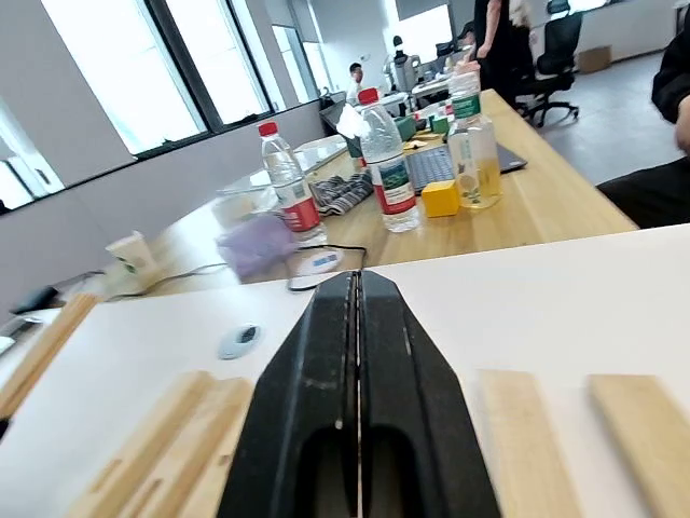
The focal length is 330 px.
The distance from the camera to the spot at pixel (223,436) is 0.255 m.
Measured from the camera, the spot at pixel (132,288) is 0.765 m away.
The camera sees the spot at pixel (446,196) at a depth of 0.536 m.
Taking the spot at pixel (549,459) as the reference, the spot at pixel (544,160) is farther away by 0.446 m.
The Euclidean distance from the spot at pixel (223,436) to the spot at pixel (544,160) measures 0.689 m.
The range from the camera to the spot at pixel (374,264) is 0.487 m.
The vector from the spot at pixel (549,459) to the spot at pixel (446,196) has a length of 0.418 m.
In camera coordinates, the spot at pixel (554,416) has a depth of 0.206 m.
